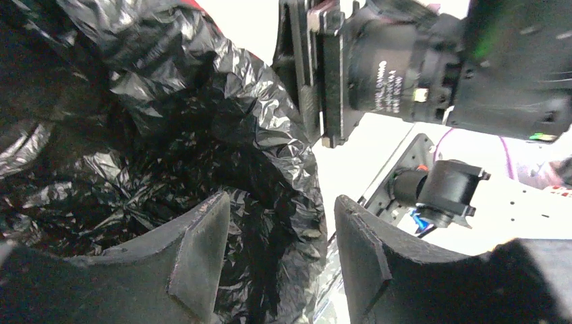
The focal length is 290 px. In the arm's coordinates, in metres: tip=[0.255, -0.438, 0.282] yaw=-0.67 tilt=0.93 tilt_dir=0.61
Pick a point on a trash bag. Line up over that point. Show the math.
Trash bag: at (152, 121)
Spot straight below the gripper: (281, 198)
Offset right in the image ≈ -0.063 m
Offset up in the image ≈ 0.043 m
Image right, in the arm's axes = (cos(yaw), sin(yaw)) = (cos(-0.67), sin(-0.67)) = (0.784, -0.621)
Image up, in the arm's axes = (-sin(yaw), cos(yaw)) = (0.621, 0.784)
Move = offset right × image right + offset up × image up = -0.063 × (0.784, -0.621) + 0.043 × (0.621, 0.784) = (-0.023, 0.073) m
Goal = tip + move = (0.255, -0.438) + (-0.023, 0.073) = (0.232, -0.365) m
Length of the move = √((-0.023)² + 0.073²) = 0.077 m
Lined up to begin with (within 0.02 m)? 0.077 ≥ 0.02, so no
